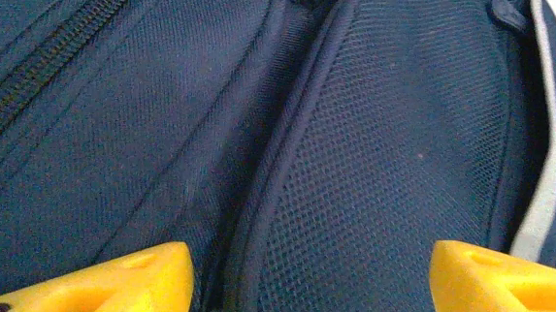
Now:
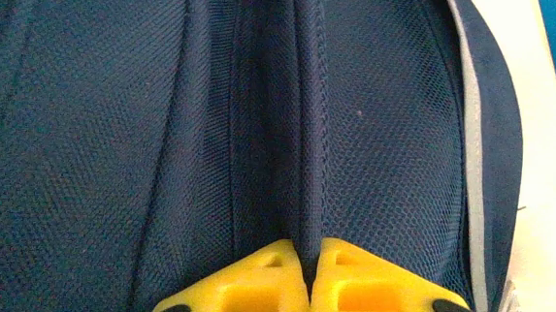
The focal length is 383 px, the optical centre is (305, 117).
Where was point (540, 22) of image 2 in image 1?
out of view
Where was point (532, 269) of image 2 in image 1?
out of view
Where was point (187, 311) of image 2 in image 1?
on the gripper
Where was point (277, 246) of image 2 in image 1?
moved
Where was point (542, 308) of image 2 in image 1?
out of view
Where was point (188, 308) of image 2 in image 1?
on the gripper
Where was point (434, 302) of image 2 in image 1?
on the gripper
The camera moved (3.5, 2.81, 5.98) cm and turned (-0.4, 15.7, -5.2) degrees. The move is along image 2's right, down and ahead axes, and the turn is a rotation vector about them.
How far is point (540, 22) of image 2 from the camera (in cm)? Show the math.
Match in image 1: out of view, so can't triangulate
Estimated depth ≈ 55.3 cm
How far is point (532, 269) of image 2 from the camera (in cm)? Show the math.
Match in image 1: out of view, so can't triangulate
Estimated depth ≈ 61.7 cm
